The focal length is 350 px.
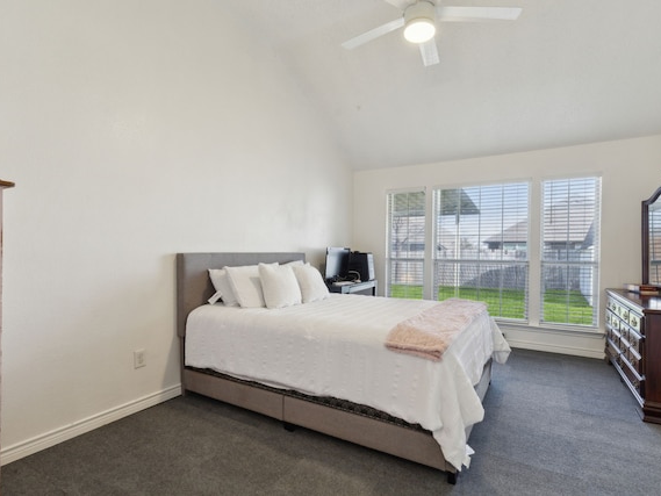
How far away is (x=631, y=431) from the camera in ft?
7.29

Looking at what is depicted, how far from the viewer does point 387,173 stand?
5.15 m

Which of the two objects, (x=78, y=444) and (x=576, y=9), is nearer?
(x=78, y=444)

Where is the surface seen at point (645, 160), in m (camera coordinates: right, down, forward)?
(3.36, -0.93, 3.62)

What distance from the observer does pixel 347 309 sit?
2.69 metres

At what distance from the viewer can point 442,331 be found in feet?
6.49

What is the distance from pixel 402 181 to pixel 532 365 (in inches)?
111

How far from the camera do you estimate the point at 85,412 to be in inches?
91.0

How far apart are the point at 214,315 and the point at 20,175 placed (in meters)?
1.40

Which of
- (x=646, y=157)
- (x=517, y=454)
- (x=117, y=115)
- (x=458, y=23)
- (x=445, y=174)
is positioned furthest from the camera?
(x=445, y=174)

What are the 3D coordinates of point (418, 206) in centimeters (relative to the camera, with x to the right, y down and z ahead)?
(126, -60, 495)

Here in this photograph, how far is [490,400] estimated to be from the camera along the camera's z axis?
272 cm

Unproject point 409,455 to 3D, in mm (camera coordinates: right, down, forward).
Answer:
(415, 1088, 1820)

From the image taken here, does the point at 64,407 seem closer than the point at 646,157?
Yes

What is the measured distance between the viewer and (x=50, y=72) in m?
2.11

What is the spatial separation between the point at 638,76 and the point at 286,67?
3.40 meters

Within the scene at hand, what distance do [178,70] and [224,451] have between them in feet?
9.08

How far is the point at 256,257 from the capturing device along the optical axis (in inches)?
136

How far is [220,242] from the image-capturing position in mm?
3180

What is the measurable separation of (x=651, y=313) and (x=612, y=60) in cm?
219

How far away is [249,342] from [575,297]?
3.76 m

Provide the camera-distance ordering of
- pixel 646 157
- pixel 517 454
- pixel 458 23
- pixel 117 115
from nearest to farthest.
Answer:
pixel 517 454, pixel 117 115, pixel 458 23, pixel 646 157

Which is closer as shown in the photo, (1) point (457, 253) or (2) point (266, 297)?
(2) point (266, 297)
